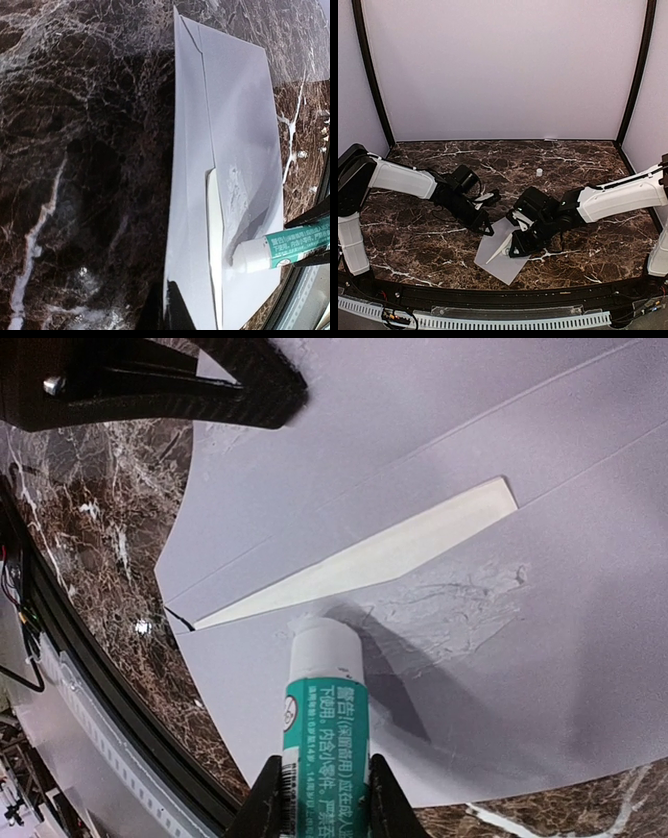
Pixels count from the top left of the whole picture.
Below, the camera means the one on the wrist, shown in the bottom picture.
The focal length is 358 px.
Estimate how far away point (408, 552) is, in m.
0.096
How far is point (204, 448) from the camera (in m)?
0.126
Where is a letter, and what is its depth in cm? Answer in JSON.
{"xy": [398, 552], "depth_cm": 9.7}
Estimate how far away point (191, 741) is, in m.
0.172
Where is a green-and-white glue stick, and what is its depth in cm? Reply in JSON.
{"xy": [323, 725], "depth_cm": 8.1}
